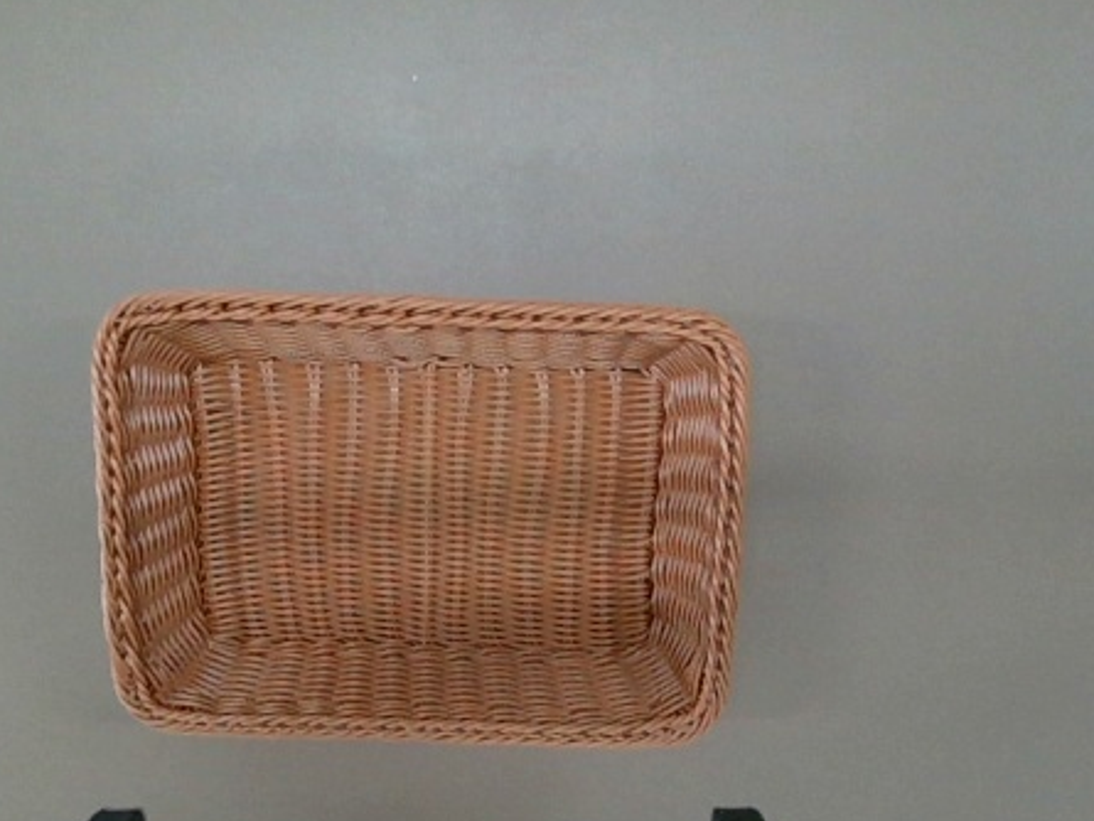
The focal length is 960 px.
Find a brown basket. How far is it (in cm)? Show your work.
Location: (399, 519)
Endpoints: (102, 508), (740, 530)
Size in the image = sqrt((740 - 102)^2 + (530 - 508)^2) = 638 px
Physical size ≈ 33.9 cm
Distance from the camera = focal length * physical size / size in the image = 960 * 33.9 / 638 = 51.0 cm
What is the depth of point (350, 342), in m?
0.520
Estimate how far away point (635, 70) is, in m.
0.519
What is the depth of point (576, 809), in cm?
59.7
